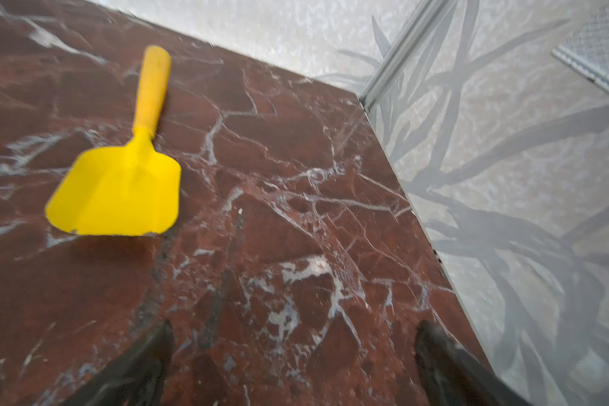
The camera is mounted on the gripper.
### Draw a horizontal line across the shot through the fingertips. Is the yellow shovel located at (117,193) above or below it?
above

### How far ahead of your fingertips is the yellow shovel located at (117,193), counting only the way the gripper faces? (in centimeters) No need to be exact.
10

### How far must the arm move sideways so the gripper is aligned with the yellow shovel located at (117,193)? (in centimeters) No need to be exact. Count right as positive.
-12

